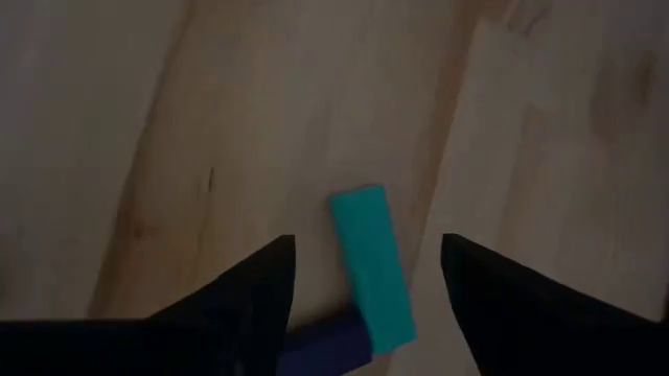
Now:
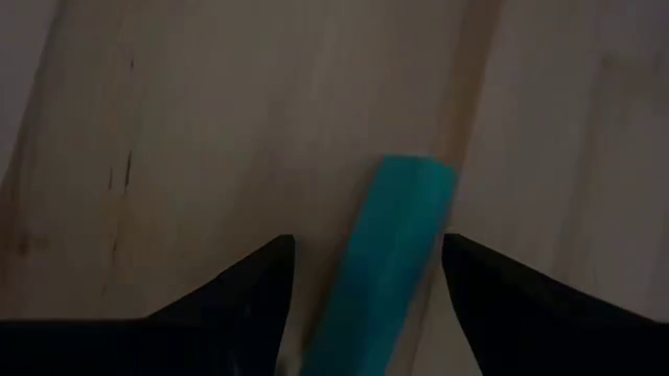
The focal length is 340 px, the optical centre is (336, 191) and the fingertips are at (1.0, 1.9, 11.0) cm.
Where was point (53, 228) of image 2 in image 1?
[159, 219]
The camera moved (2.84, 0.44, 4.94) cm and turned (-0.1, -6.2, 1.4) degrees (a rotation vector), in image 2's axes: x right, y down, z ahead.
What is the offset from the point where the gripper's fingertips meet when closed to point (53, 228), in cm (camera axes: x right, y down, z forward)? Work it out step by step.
Same point in image 1: (159, 219)
Lens distortion: small
Corrected for the turn = (159, 219) rotated by (0.1, 6.2, -1.4) degrees = (204, 221)
Shift in x = 204 − 53 = 151 px
Pixels from centre = 204 − 336 = -132 px
Depth = (focal length × move right − pixels from centre × move ahead) ÷ shift = (340 × 2.84 − (-132) × 4.94) ÷ 151 = (965.6 − (-652.08)) ÷ 151 = 1617.68 ÷ 151 = 10.7 cm
Right of the camera = (x − centre x) × depth ÷ focal length = (53 − 336) × 10.7 ÷ 340 = -8.9 cm
Down from the camera = (y − centre y) × depth ÷ focal length = (228 − 191) × 10.7 ÷ 340 = 1.2 cm
From the fingertips = (right, down, depth) − fingertips = (-8.9, 1.2, 10.7) − (1.0, 1.9, 11.0) = (-9.9, -0.7, -0.3) cm
Between the fingers? no
